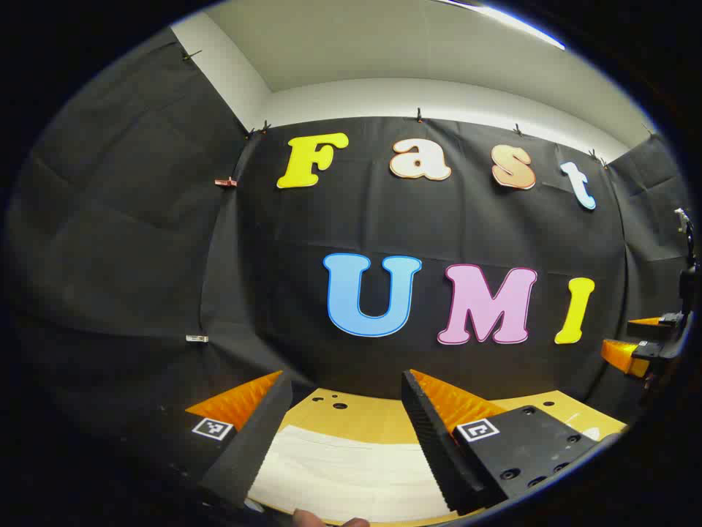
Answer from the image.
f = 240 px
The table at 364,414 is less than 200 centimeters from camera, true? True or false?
true

